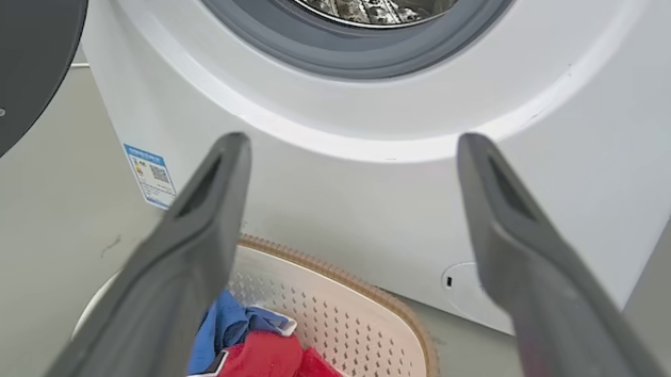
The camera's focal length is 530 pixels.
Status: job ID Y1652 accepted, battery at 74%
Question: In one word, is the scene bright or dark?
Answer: Bright

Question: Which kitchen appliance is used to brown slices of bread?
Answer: A toaster

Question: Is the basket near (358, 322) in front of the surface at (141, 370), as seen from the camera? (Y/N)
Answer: N

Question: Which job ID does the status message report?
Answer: Y1652

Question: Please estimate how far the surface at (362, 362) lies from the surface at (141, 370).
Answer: 0.524 m

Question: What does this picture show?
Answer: A gripper's two grey fingers point towards a white front-loading washing machine, with a basket of blue and red fabric below it.

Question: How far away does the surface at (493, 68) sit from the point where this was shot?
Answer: 0.401 m

